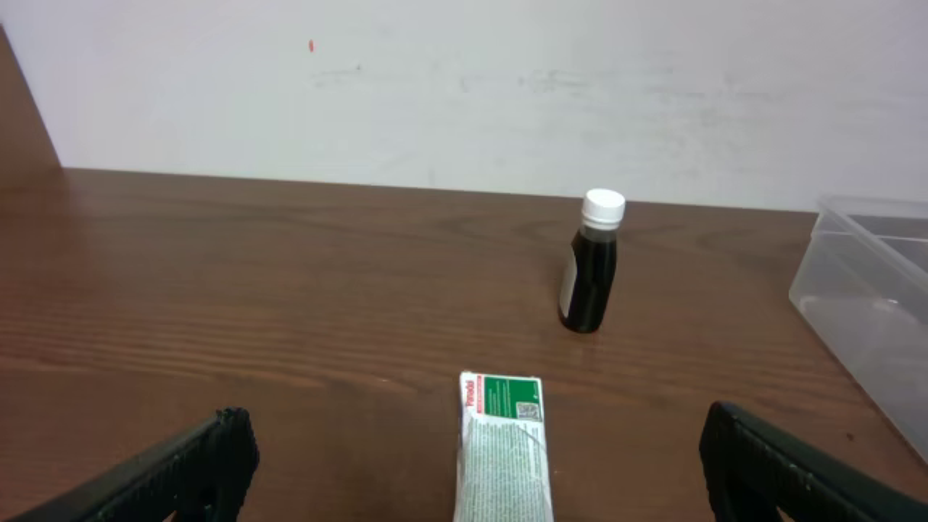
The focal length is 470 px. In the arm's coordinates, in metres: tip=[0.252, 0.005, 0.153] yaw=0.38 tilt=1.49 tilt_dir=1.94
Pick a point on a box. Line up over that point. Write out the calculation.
Box: pixel (859, 292)
Spot straight below the gripper: below the picture
Error right in the picture ~ 0.309 m
Error up in the picture ~ 0.230 m
Picture right, in the arm's axes = (cos(yaw), sin(yaw)) = (cos(0.38), sin(0.38)) = (0.929, 0.371)
Picture up, in the arm's axes = (-sin(yaw), cos(yaw)) = (-0.371, 0.929)
Move = error right * picture right + error up * picture up = 0.309 * (0.929, 0.371) + 0.230 * (-0.371, 0.929) = (0.202, 0.328) m
New position = tip + move = (0.252, 0.005) + (0.202, 0.328) = (0.454, 0.333) m
Length of the move = sqrt(0.202**2 + 0.328**2) = 0.385 m
Lined up before the move (within 0.02 m)? 0.385 >= 0.02, so no
